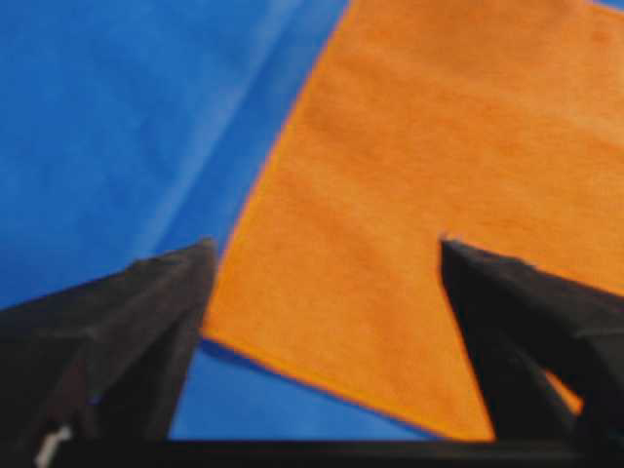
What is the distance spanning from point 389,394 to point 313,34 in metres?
0.206

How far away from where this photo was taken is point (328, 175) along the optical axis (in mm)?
303

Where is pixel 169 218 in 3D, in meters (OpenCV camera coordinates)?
(-0.060, -0.005, 0.283)

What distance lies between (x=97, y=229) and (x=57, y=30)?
128 mm

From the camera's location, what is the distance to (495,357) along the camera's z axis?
127 millimetres

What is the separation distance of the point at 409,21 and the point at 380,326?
192 mm

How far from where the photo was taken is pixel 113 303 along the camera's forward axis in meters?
0.096

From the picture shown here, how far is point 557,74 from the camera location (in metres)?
0.348

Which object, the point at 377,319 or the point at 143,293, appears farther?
the point at 377,319

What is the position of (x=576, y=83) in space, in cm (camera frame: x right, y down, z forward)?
(15.4, -8.2, 34.5)

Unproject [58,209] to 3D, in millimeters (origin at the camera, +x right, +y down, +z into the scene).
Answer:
(-109, -9, 280)

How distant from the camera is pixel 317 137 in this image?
314 mm

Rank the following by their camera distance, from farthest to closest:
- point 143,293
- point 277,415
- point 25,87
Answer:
point 25,87
point 277,415
point 143,293

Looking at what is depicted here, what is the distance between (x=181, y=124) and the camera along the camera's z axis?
0.311 metres

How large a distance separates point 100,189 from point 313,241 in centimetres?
10.1

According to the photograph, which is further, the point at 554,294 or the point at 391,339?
the point at 391,339

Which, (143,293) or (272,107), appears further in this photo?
(272,107)

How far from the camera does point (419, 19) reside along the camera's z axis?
1.191ft

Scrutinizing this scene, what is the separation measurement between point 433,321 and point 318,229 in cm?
6.6

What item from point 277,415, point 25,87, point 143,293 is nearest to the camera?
point 143,293

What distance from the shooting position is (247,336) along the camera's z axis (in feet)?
0.843

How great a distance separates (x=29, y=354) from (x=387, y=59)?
11.84 inches

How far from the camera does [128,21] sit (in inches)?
13.45
